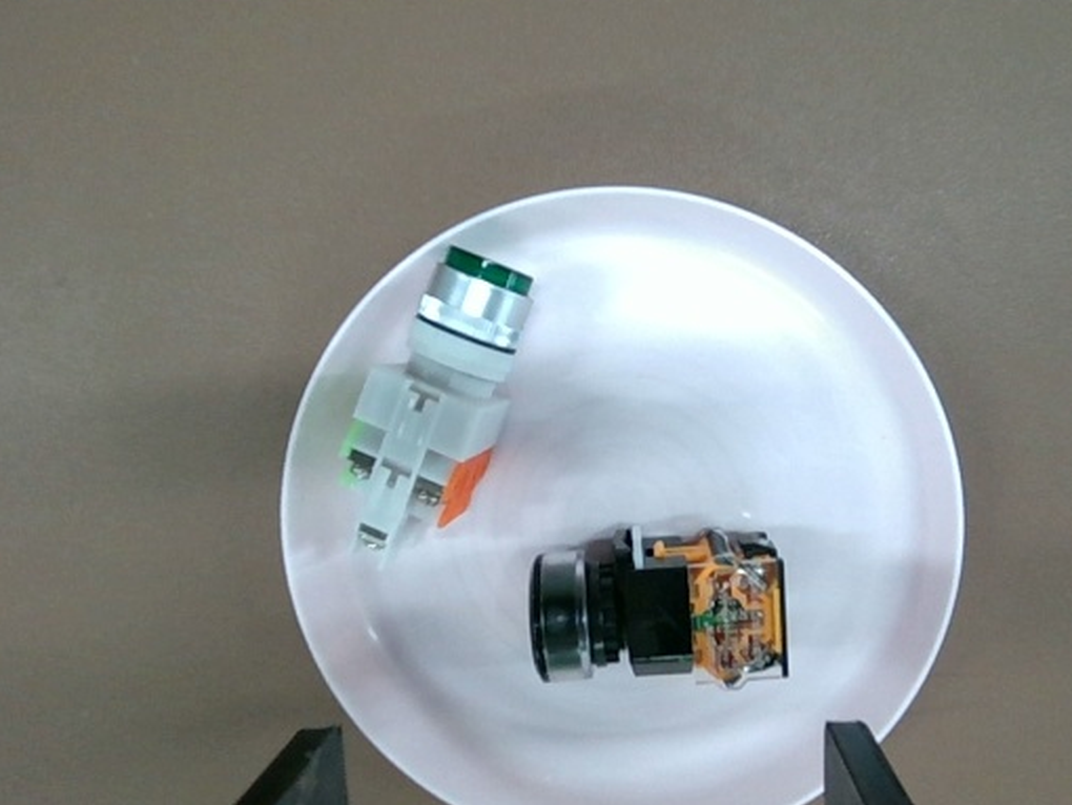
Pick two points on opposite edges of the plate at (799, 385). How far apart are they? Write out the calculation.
Physical size ≈ 18.5 cm
Edge pixels: (372, 743), (869, 294)
Size in pixels = √((869 − 372)² + (743 − 294)²) = 670 px
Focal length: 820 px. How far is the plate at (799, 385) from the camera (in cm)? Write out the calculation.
Distance = focal length × physical size ÷ size in pixels = 820 × 18.5 ÷ 670 = 22.6 cm
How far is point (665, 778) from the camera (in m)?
0.241
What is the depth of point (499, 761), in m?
0.242
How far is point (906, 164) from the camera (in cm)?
21.9
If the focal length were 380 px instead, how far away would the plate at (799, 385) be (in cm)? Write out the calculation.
Distance = focal length × physical size ÷ size in pixels = 380 × 18.5 ÷ 670 = 10.5 cm
